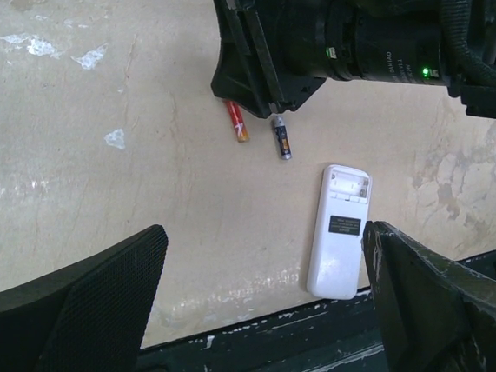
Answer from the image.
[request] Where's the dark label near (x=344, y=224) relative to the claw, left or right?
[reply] right
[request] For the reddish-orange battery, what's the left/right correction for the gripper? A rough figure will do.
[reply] 41 mm left
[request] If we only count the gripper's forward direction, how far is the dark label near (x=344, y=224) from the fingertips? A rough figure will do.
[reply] roughly 128 mm
